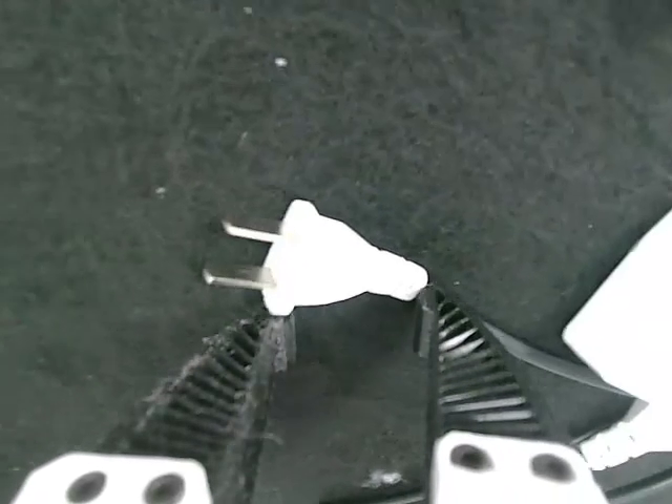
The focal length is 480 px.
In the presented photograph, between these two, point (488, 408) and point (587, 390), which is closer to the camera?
point (488, 408)

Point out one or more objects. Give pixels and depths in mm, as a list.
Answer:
- white two-prong plug (320, 263): 107 mm

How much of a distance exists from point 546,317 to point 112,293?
11.0cm

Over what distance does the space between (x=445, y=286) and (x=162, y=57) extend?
0.081m

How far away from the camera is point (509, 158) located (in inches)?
4.14

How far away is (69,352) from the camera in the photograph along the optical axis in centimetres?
11.8

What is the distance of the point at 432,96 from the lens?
0.317ft

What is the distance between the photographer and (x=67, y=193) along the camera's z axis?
98mm

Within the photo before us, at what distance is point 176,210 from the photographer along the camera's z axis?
0.103 m

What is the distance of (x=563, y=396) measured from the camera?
144 millimetres

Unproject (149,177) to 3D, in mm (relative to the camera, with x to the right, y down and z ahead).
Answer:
(-37, -14, 99)

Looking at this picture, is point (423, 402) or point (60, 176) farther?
point (423, 402)

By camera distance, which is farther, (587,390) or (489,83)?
(587,390)

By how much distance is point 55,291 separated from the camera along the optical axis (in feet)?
0.358

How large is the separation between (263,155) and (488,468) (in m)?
0.070

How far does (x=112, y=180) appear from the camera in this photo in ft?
0.321

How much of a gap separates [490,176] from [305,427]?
88 mm

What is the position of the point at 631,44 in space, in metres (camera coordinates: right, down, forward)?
(0.061, -0.041, 0.096)
